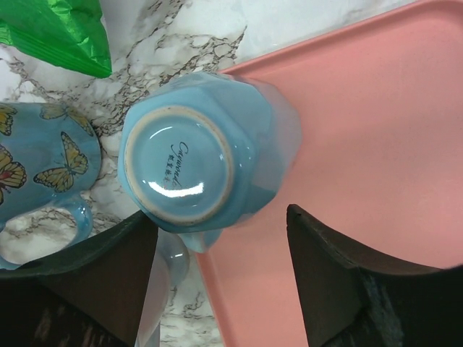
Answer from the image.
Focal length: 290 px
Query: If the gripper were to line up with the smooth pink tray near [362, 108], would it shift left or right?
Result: right
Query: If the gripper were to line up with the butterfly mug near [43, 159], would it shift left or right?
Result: left
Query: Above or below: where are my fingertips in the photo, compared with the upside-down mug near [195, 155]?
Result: below
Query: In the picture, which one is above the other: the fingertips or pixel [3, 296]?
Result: the fingertips
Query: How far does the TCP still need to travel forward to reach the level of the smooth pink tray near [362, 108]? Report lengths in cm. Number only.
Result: 7.3
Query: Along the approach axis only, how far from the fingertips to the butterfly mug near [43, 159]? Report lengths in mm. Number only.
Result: 54
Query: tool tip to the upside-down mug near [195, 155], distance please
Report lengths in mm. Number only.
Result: 50
